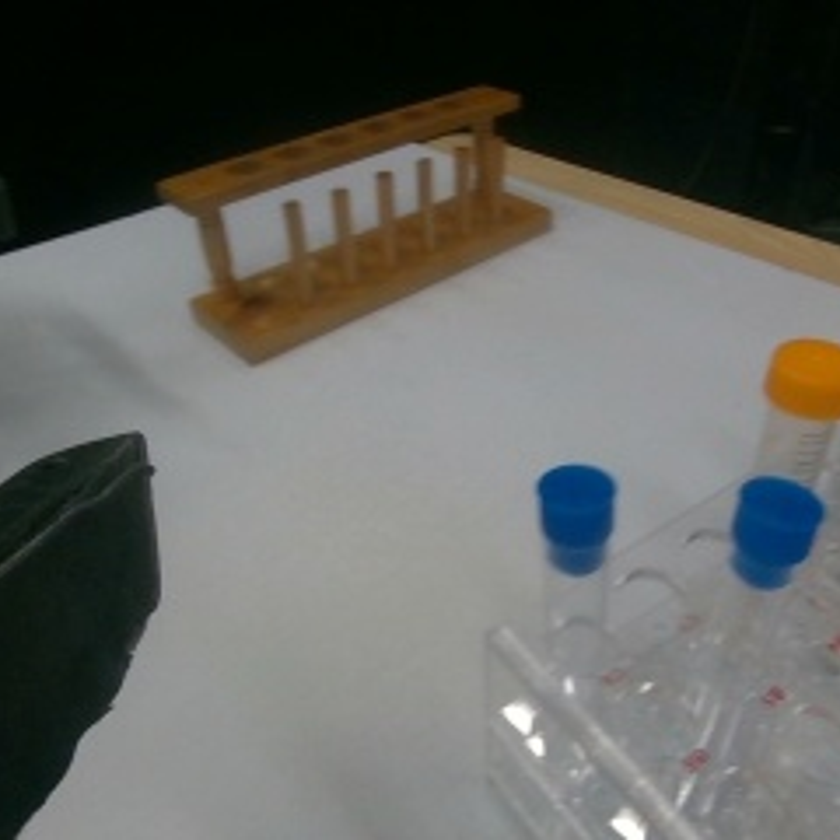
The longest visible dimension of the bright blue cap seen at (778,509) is 2.1 cm.
